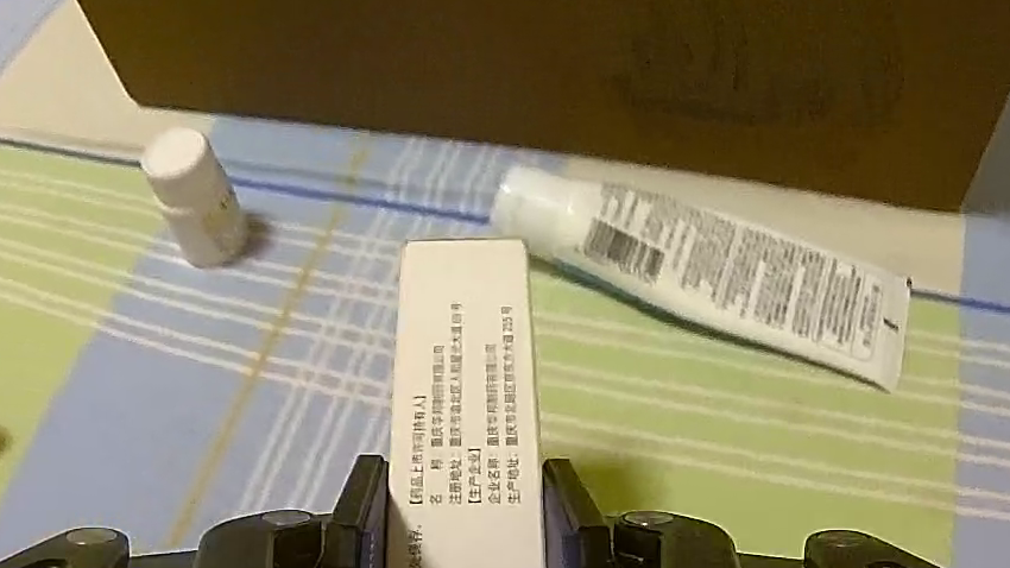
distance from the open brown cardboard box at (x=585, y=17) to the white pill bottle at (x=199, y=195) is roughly 14.1 centimeters
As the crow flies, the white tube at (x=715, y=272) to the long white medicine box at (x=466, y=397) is 16.0 centimeters.
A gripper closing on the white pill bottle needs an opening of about 2.7 centimeters.
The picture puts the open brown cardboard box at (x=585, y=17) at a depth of 26.3 centimeters.
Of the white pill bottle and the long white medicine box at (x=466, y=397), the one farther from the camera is the white pill bottle.
